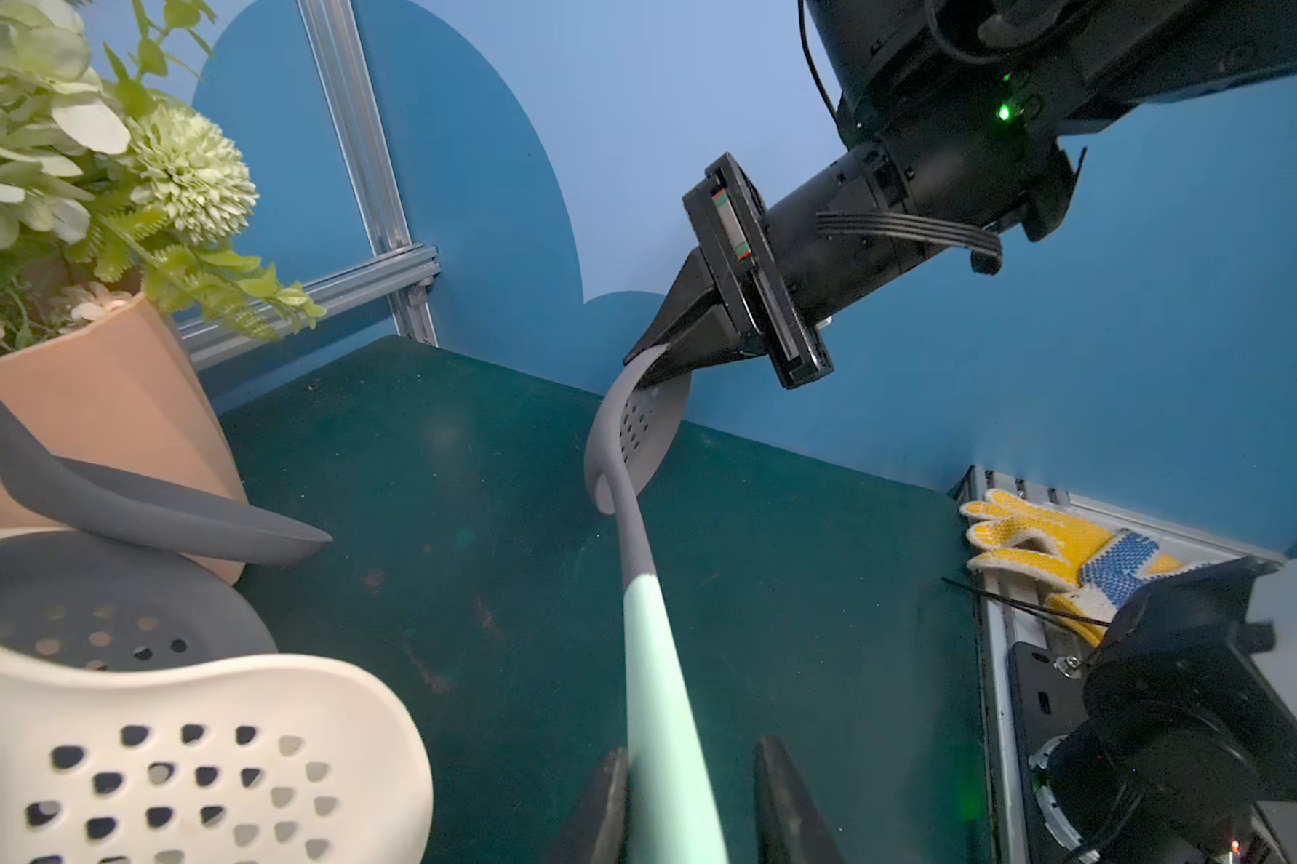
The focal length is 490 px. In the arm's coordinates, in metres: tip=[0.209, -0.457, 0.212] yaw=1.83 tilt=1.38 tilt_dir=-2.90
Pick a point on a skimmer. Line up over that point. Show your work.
Skimmer: at (647, 612)
Where the gripper would land: (689, 752)
Gap right in the picture ~ -0.010 m
Gap up in the picture ~ 0.028 m
Picture right, in the arm's axes = (cos(yaw), sin(yaw)) = (cos(1.83), sin(1.83)) = (-0.256, 0.967)
Picture up, in the arm's axes = (-sin(yaw), cos(yaw)) = (-0.967, -0.256)
Move = gap right * picture right + gap up * picture up = -0.010 * (-0.256, 0.967) + 0.028 * (-0.967, -0.256) = (-0.025, -0.017) m
New position = tip + move = (0.209, -0.457) + (-0.025, -0.017) = (0.184, -0.474) m
Distance to move = sqrt((-0.025)**2 + (-0.017)**2) = 0.030 m
Lined up before moving (within 0.02 m)? 0.030 >= 0.02, so no
